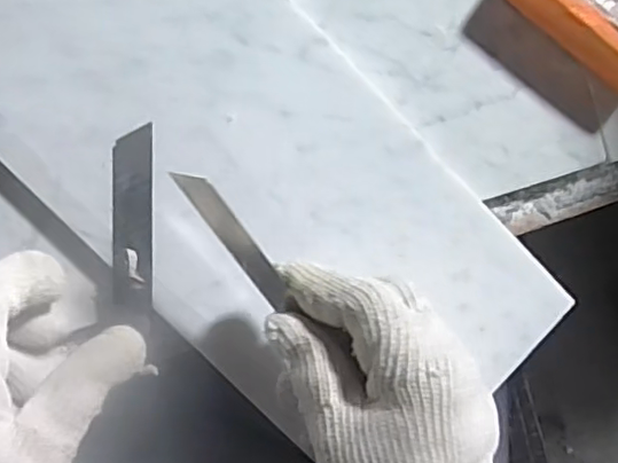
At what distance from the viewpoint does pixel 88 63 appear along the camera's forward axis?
0.318 metres

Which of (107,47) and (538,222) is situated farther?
(538,222)

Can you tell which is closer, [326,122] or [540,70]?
[326,122]

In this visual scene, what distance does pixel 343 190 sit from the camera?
32.5cm

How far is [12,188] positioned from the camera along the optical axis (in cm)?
31.3

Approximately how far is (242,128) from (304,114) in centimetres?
3.1

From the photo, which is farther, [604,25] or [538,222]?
[538,222]

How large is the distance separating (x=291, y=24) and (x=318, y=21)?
19mm

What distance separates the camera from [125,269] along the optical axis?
1.020 ft

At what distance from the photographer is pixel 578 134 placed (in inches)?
14.31

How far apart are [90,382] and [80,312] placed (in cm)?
6.0

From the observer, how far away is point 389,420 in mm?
243

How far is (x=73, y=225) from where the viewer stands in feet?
1.018

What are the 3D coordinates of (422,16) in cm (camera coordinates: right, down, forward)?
(6.0, -11.1, 35.3)

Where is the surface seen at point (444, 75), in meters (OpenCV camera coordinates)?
(0.072, -0.081, 0.353)

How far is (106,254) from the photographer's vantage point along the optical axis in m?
0.311

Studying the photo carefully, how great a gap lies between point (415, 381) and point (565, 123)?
0.640ft

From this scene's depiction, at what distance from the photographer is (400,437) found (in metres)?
0.240

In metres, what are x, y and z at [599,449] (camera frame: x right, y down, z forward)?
(0.548, 0.415, 1.212)

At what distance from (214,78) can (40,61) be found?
8.0cm

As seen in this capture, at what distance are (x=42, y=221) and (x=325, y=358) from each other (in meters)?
0.150
